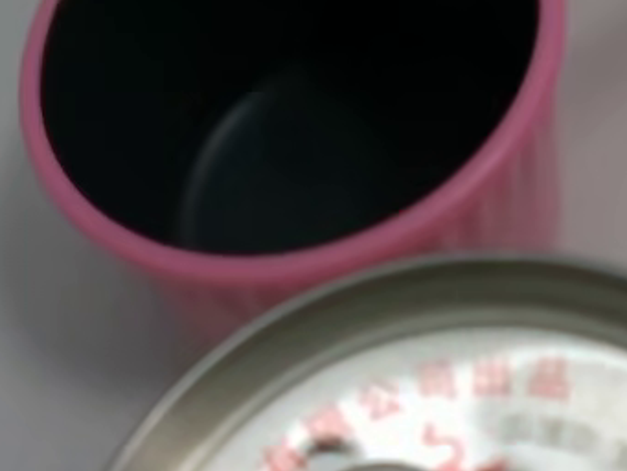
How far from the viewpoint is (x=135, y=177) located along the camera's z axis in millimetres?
228

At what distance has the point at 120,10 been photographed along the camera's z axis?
0.22 meters

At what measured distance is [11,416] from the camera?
247 mm

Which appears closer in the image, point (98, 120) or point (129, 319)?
point (98, 120)

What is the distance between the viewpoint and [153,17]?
0.745ft

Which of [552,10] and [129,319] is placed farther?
[129,319]

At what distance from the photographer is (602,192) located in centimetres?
24.2

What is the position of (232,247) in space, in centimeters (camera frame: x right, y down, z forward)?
(-1.7, 0.3, 24.1)

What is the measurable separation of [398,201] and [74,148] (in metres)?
0.07

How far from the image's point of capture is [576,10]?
27.3cm

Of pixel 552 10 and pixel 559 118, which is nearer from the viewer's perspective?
pixel 552 10

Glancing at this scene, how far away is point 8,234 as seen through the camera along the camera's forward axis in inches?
10.86

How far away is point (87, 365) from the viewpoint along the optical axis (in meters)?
0.25

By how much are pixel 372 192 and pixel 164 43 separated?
53 millimetres

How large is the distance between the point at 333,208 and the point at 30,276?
76 mm

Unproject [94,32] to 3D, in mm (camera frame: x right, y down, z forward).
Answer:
(-41, -38, 216)

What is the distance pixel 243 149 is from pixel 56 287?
5.5 cm

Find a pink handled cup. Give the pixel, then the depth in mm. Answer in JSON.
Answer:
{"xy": [298, 61], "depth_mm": 254}
